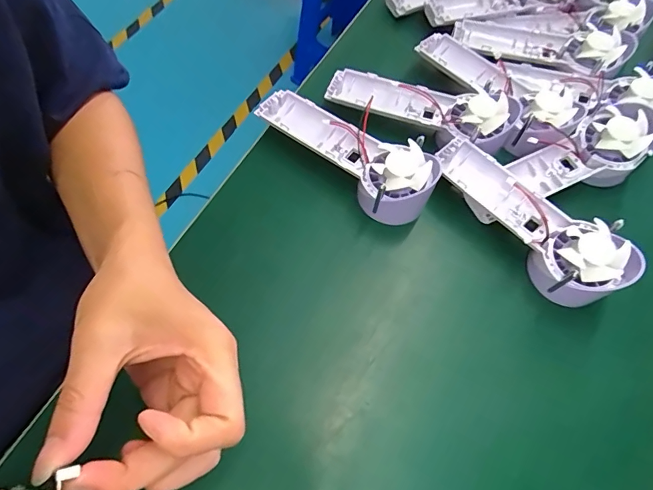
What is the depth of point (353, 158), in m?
0.362
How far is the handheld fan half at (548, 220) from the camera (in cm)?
36.1
